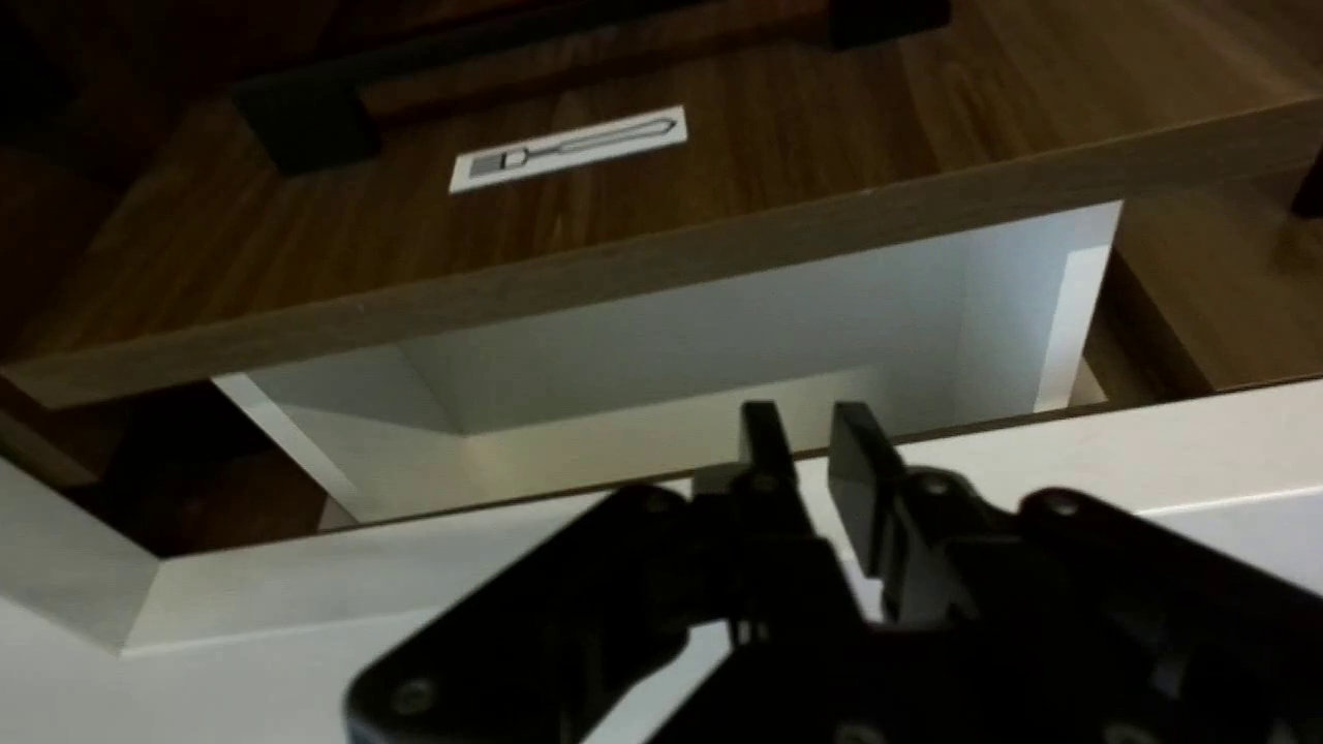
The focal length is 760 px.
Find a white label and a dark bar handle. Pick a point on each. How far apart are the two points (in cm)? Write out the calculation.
White label: pixel (568, 150), depth ≈ 22.6 cm
Dark bar handle: pixel (486, 42), depth ≈ 22.2 cm
Difference in the image plane ≈ 3.8 cm
Depth difference = 22.6 - 22.2 = 0.4 cm
Distance = √(difference in the image plane² + depth difference²) = √(3.8² + 0.4²) = 3.8 cm
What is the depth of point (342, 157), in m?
0.248
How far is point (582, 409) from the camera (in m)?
0.409
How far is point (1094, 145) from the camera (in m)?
0.182
